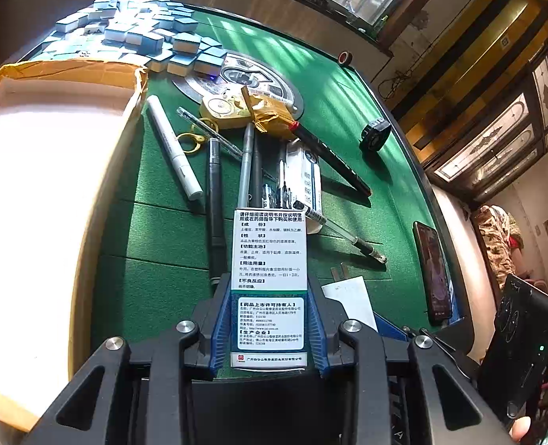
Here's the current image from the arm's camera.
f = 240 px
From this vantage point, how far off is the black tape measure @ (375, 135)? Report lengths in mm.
371
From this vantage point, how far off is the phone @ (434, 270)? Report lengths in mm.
323
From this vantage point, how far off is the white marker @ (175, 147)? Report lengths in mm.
208
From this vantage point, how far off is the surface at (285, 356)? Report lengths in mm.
97
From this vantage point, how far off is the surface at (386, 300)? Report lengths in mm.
259
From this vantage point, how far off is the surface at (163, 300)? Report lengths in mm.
158
